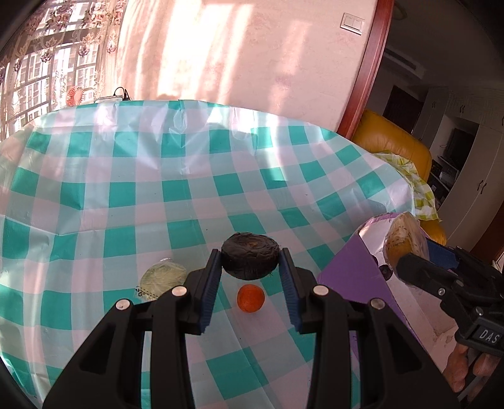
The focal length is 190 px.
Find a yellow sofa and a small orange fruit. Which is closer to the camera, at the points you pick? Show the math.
Yellow sofa: pixel (394, 145), depth: about 103.6 cm
Small orange fruit: pixel (250, 297), depth: about 21.0 cm
Compare the depths: 21.0 < 103.6
Closer to the camera: small orange fruit
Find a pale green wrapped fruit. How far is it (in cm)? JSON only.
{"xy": [164, 278], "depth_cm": 19.3}
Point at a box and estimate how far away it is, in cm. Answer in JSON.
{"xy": [350, 267], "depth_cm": 21.7}
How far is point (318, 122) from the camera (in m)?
0.69
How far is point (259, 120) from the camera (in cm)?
45.3
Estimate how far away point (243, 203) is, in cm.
39.6
